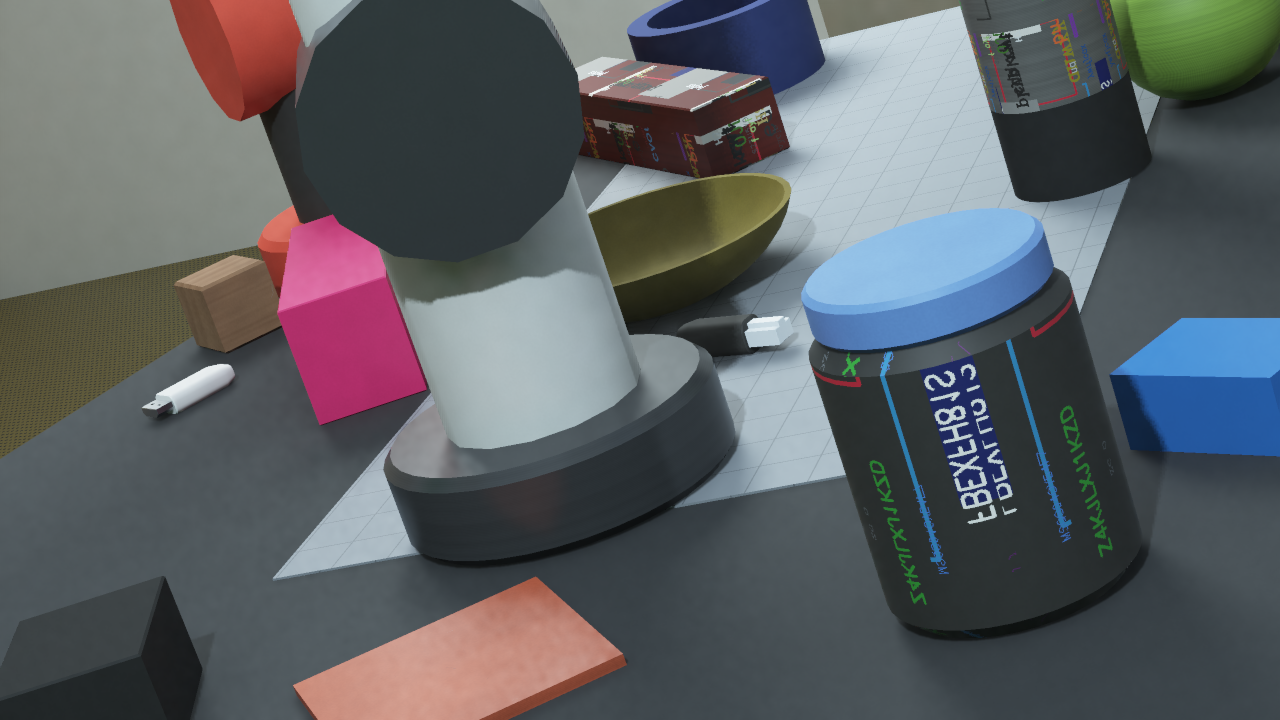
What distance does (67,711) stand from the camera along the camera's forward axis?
0.922 m

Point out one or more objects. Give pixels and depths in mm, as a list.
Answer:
- plug (736, 333): 1118 mm
- box (677, 117): 1388 mm

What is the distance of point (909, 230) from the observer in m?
0.843

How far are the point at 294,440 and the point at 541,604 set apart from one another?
29.7 cm

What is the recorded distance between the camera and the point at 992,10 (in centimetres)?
115.9

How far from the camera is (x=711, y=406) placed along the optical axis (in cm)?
101.2

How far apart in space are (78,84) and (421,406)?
4.021 m

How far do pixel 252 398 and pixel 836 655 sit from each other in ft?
1.675

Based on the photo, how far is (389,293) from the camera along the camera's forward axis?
3.946ft

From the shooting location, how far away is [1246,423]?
87.8 centimetres

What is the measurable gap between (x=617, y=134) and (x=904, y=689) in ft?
2.274

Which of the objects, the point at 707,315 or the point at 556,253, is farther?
the point at 707,315

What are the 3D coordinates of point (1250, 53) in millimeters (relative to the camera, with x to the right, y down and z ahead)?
(264, -132, 1219)

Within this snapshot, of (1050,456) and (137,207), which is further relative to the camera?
(137,207)

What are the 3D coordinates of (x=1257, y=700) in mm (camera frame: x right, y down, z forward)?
(161, 89, 737)

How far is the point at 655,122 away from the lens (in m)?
1.414

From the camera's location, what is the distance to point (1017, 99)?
117.1cm

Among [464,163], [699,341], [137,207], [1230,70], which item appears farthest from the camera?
[137,207]
